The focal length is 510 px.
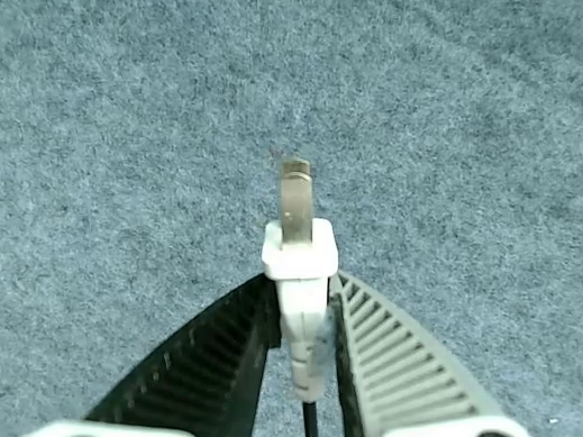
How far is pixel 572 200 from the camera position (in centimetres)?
18.0

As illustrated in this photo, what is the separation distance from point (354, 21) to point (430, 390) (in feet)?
0.436

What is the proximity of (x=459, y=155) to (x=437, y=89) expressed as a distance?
2.5 centimetres

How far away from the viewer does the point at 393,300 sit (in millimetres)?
199

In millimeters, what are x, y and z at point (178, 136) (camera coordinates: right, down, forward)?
(-44, -32, 197)

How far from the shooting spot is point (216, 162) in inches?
7.76

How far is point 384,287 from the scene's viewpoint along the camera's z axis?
0.651 ft

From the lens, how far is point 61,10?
191 millimetres

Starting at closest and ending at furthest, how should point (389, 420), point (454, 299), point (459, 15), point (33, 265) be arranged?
point (389, 420) < point (459, 15) < point (454, 299) < point (33, 265)

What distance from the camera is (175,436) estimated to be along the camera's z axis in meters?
0.076

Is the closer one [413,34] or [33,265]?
[413,34]

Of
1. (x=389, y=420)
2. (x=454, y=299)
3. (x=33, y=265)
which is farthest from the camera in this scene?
(x=33, y=265)

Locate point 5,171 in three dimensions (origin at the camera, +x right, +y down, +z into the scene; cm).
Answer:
(-11.6, -1.9, 21.2)

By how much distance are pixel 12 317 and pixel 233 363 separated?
0.563 ft

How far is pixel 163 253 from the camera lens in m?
0.210

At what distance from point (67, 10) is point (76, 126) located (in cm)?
4.2

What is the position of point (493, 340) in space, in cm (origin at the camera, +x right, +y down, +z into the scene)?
(7.9, 4.8, 19.6)

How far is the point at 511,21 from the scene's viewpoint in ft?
0.553

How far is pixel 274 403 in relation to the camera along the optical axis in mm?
219

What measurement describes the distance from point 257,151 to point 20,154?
0.097 metres

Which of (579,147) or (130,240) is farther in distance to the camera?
(130,240)

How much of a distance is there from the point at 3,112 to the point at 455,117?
174mm

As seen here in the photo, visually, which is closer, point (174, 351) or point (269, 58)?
point (174, 351)
